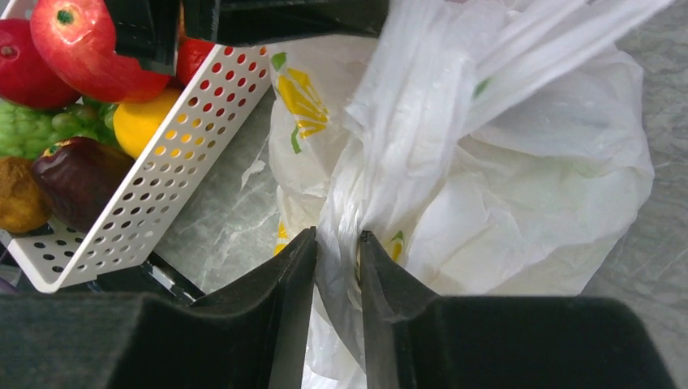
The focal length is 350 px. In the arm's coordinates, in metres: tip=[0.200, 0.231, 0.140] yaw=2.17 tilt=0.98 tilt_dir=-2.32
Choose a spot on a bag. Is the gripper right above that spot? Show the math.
Bag: pixel (502, 153)
Going straight down, the gripper lands at: (336, 237)
Gap right in the image: about 0.069 m
Gap up in the image: about 0.039 m
Image right, in the arm's axes = (cos(yaw), sin(yaw)) = (cos(2.17), sin(2.17)) = (-0.564, 0.826)
Image up, in the arm's axes = (-sin(yaw), cos(yaw)) = (-0.826, -0.564)
Move = gap right * image right + gap up * image up = 0.069 * (-0.564, 0.826) + 0.039 * (-0.826, -0.564) = (-0.071, 0.035) m
New position = tip + move = (0.200, 0.231) + (-0.071, 0.035) = (0.129, 0.266) m
Distance to move = sqrt((-0.071)^2 + 0.035^2) = 0.079 m
Lined up (within 0.02 m)? 0.079 >= 0.02, so no
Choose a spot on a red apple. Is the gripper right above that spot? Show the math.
Red apple: pixel (72, 26)
Going straight down, the gripper lands at: (336, 237)
Gap right in the image: about -0.169 m
Gap up in the image: about 0.124 m
Image right, in the arm's axes = (cos(yaw), sin(yaw)) = (cos(2.17), sin(2.17)) = (-0.564, 0.826)
Image up, in the arm's axes = (-sin(yaw), cos(yaw)) = (-0.826, -0.564)
Move = gap right * image right + gap up * image up = -0.169 * (-0.564, 0.826) + 0.124 * (-0.826, -0.564) = (-0.007, -0.210) m
New position = tip + move = (0.200, 0.231) + (-0.007, -0.210) = (0.193, 0.021) m
Distance to move = sqrt((-0.007)^2 + (-0.210)^2) = 0.210 m
Lined up (within 0.02 m)? 0.210 >= 0.02, so no
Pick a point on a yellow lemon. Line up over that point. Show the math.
Yellow lemon: pixel (137, 119)
Going straight down, the gripper lands at: (336, 237)
Gap right in the image: about -0.189 m
Gap up in the image: about 0.085 m
Image right, in the arm's axes = (cos(yaw), sin(yaw)) = (cos(2.17), sin(2.17)) = (-0.564, 0.826)
Image up, in the arm's axes = (-sin(yaw), cos(yaw)) = (-0.826, -0.564)
Move = gap right * image right + gap up * image up = -0.189 * (-0.564, 0.826) + 0.085 * (-0.826, -0.564) = (0.036, -0.204) m
New position = tip + move = (0.200, 0.231) + (0.036, -0.204) = (0.236, 0.027) m
Distance to move = sqrt(0.036^2 + (-0.204)^2) = 0.207 m
Already lined up (within 0.02 m)? 0.207 >= 0.02, so no
